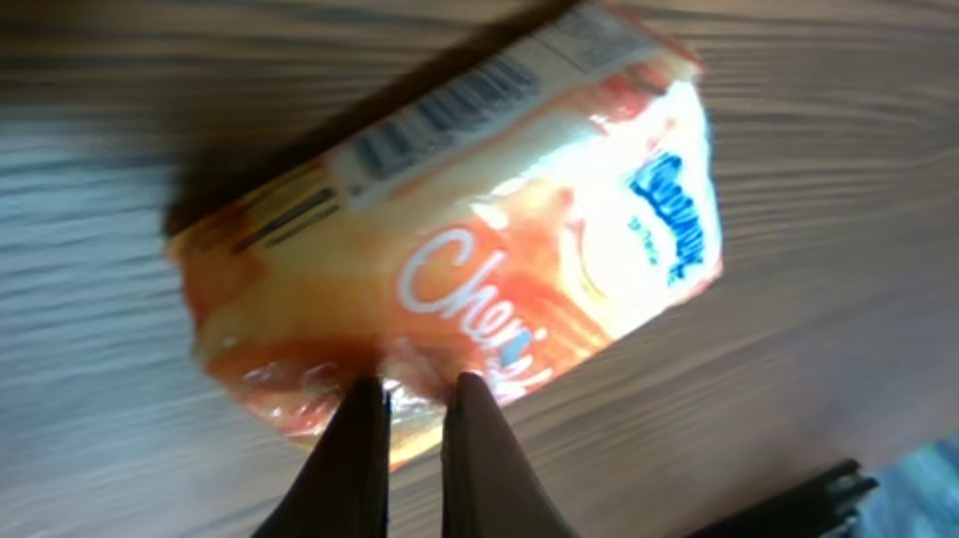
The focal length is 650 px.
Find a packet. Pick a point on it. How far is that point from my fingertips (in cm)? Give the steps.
Where the fingertips would meet: at (398, 409), depth ≈ 9.5 cm
Packet: at (493, 231), depth ≈ 8.3 cm
Ahead = object depth - fingertip depth = 8.3 - 9.5 = -1.2 cm
Right of the fingertips ≈ 1.2 cm
Down from the fingertips ≈ -2.7 cm
Distance = √(ahead² + right² + down²) = √((-1.2)² + 1.2² + (-2.7)²) = 3.2 cm
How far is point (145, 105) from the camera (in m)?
0.081
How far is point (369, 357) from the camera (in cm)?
8.5
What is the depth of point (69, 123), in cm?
7.9
